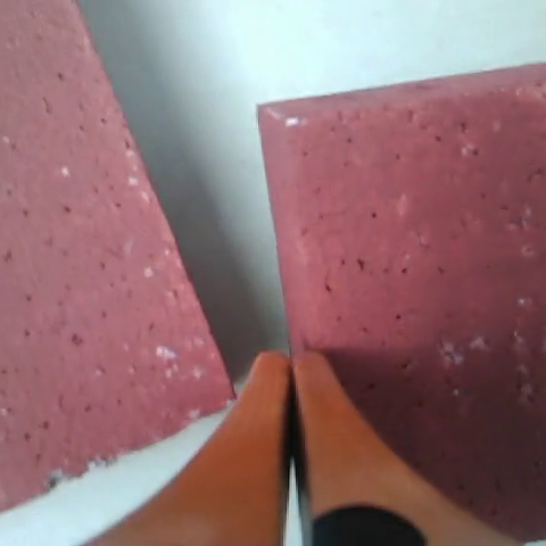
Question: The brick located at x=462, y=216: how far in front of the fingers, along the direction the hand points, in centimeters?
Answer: 0.8 centimeters forward.

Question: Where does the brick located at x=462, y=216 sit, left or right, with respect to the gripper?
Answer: Going by the photo, right.

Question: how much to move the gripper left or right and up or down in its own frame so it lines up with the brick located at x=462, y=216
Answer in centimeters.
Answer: Shift 3.4 centimeters right and 3.8 centimeters up.

